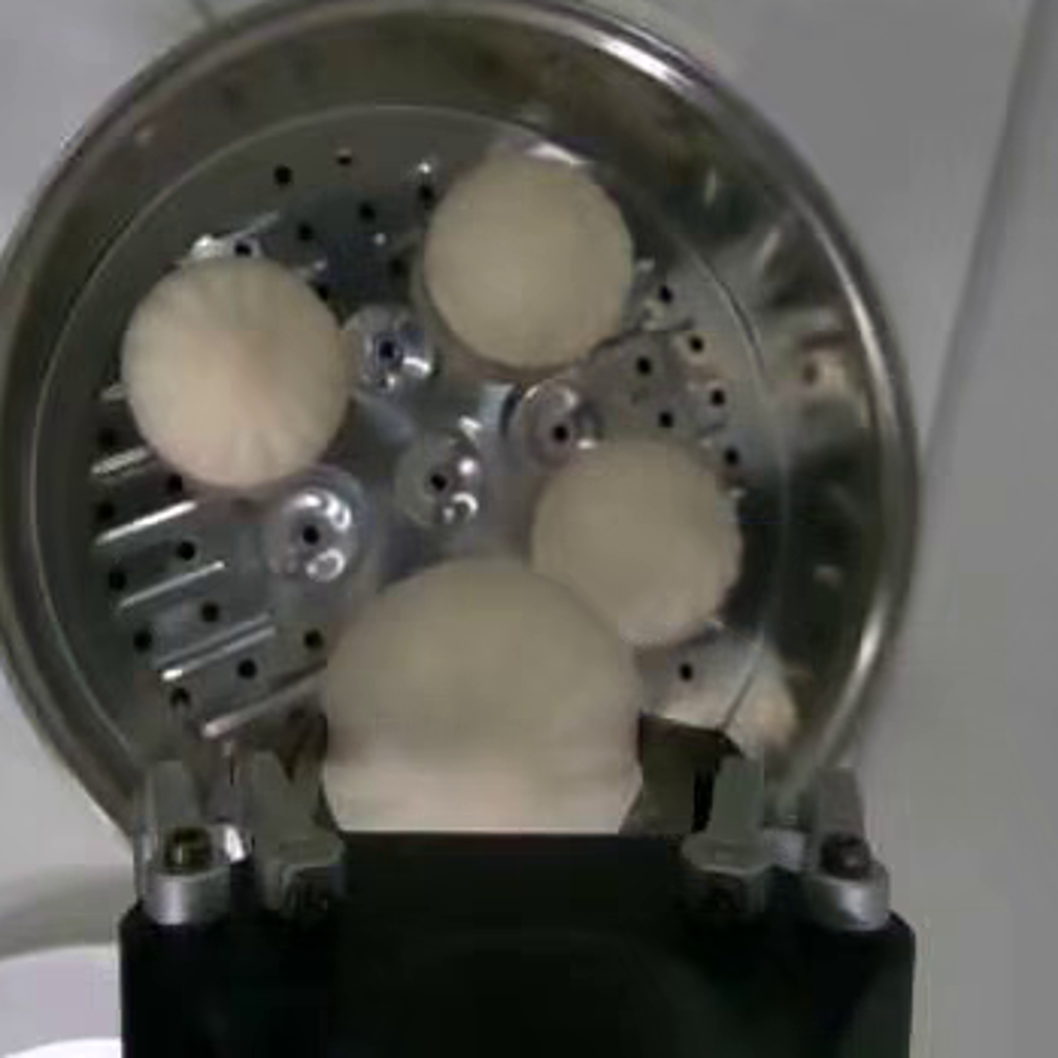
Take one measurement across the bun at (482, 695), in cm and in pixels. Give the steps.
Real span ≈ 7.5 cm
Opposite edges: (322, 695), (641, 695)
Apparent span = 641 − 322 = 319 px
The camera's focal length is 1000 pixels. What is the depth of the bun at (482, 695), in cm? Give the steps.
Depth = focal length × real span ÷ apparent span = 1000 × 7.5 ÷ 319 = 23.5 cm
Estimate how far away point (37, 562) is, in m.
0.310
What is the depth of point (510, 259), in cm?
33.6
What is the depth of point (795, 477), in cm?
37.2
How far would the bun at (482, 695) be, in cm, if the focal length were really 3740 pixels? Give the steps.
Depth = focal length × real span ÷ apparent span = 3740 × 7.5 ÷ 319 = 87.9 cm
